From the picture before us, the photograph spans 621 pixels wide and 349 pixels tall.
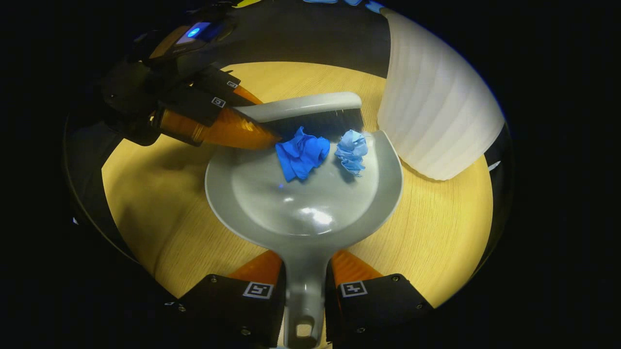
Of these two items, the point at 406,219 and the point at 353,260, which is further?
the point at 406,219

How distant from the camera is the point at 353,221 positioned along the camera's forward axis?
15.2 centimetres

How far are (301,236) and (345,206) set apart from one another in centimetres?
5.8

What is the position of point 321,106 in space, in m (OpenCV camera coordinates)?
(0.010, -0.082, 0.141)

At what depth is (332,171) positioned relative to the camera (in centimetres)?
17.6

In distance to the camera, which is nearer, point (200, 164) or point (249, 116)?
point (249, 116)

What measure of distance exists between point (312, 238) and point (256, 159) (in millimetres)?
118

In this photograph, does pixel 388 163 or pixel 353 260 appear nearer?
pixel 353 260

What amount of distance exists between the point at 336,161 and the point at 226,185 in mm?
131

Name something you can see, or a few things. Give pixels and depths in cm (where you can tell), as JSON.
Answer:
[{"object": "broom", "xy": [305, 105], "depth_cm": 14.0}, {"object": "wooden desktop", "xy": [436, 232], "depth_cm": 15.8}, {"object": "bin", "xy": [436, 106]}, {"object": "grey dustpan", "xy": [301, 203], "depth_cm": 16.1}]

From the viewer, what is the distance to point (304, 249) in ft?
0.40

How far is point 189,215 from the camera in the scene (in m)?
0.17

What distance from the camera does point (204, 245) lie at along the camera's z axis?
0.503 ft

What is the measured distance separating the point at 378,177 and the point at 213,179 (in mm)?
183

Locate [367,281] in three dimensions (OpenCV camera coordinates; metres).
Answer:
(0.033, 0.069, 0.068)

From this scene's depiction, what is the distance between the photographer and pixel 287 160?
0.550 feet

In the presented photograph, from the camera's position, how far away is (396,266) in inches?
5.62

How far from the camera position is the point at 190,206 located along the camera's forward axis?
17.7 cm
